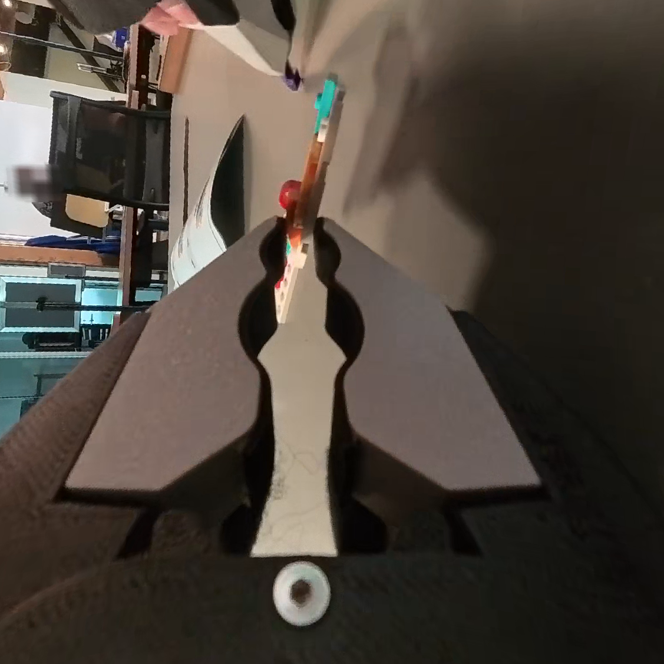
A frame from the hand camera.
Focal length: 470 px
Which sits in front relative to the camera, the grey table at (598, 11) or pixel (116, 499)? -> Pixel (116, 499).
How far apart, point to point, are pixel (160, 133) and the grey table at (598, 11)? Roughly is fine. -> Around 2.33 m.
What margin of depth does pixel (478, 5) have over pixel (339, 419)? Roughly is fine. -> Around 0.03 m.
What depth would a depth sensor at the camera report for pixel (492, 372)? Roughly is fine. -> Around 0.09 m.
